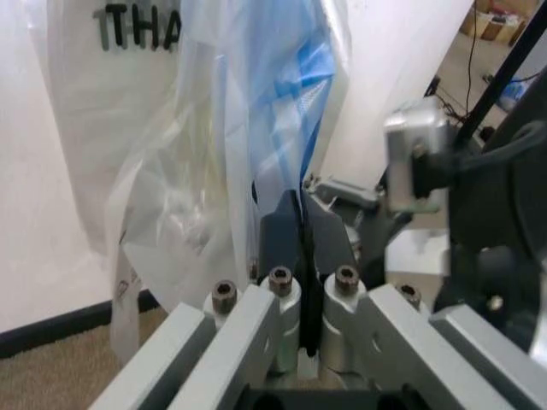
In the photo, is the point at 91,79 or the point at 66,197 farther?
the point at 66,197

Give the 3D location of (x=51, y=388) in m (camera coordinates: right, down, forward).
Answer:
(-0.364, 0.227, 0.457)

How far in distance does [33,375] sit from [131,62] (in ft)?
1.474

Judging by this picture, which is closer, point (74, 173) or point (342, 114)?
point (74, 173)

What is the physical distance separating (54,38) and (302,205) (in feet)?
0.760

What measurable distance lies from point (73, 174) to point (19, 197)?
0.087 meters

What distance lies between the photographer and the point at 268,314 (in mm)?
76

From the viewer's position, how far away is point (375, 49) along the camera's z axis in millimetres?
465

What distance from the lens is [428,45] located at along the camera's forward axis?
0.523m

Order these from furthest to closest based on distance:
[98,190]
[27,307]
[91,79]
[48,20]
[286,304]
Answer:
[27,307], [98,190], [91,79], [48,20], [286,304]

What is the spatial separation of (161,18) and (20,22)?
0.395 ft

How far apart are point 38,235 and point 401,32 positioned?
0.597m

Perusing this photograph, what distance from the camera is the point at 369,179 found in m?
0.705

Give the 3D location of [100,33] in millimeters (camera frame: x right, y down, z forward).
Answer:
(-152, -115, 245)

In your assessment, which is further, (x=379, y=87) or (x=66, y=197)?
(x=379, y=87)

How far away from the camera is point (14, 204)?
330 mm

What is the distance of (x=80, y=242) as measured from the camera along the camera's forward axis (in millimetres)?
403

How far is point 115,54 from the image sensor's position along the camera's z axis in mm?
262

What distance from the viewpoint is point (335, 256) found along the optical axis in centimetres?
9.9

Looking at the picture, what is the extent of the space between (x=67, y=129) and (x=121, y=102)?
54 mm

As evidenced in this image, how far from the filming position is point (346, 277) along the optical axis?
0.091 m

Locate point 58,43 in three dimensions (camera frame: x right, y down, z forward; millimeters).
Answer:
(-174, -100, 226)

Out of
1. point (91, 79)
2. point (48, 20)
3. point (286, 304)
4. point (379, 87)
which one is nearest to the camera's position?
point (286, 304)
